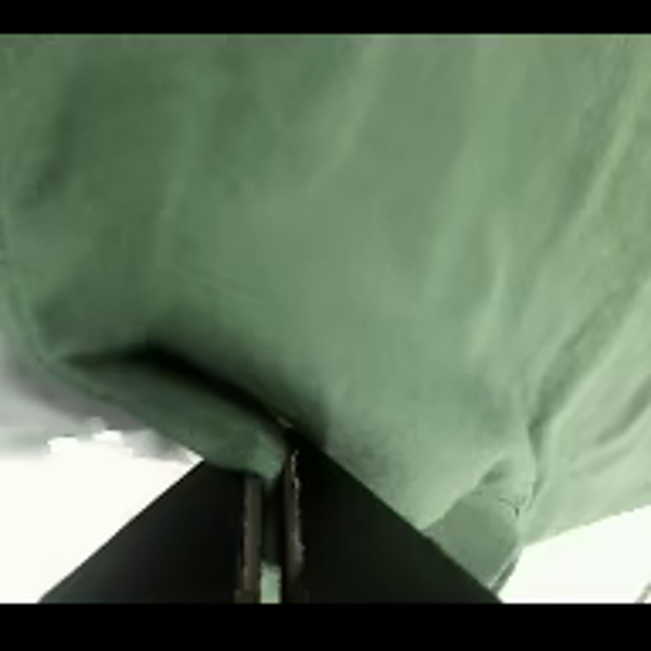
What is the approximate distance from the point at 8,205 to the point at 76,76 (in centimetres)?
1.8

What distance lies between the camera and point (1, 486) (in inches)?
5.03

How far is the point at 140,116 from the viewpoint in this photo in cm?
10.4

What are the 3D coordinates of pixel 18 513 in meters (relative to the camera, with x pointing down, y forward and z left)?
(0.031, 0.133, 0.051)

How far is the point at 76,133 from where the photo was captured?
100 millimetres

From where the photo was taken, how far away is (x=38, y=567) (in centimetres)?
14.5

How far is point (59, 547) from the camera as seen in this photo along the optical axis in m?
0.144

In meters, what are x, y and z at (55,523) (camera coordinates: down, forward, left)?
(0.035, 0.140, 0.047)

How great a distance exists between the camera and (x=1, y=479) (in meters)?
0.127

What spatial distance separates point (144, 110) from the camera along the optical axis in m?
0.103

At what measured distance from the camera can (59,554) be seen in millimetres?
146

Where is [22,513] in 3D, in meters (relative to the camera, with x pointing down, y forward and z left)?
(0.032, 0.134, 0.051)

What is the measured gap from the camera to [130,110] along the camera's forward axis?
10.2cm
